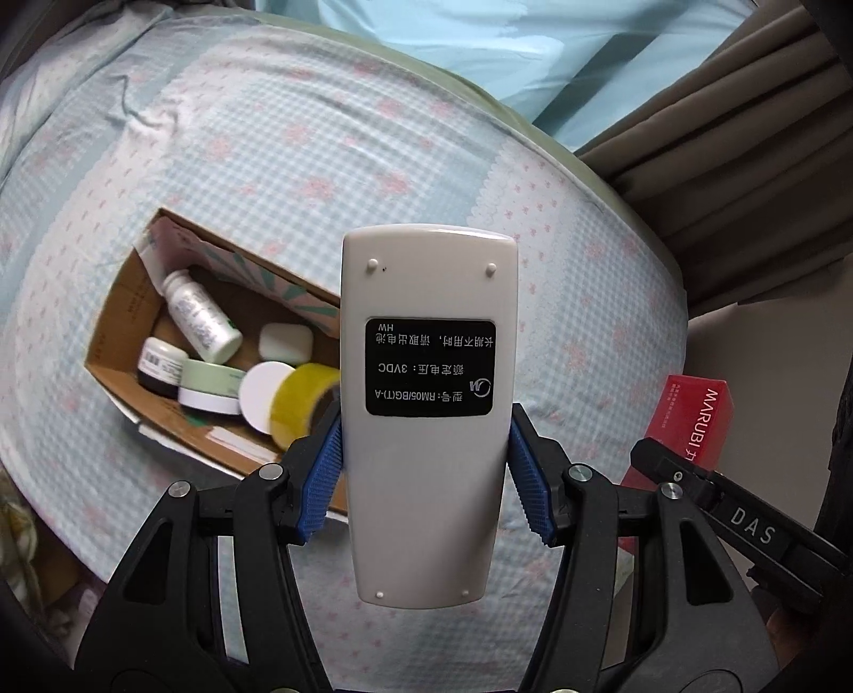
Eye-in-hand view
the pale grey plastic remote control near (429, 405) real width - 2.1 inches
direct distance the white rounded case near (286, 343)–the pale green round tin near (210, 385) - 4.0 inches
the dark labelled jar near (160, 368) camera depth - 9.5 inches
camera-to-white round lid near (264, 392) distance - 10.9 inches
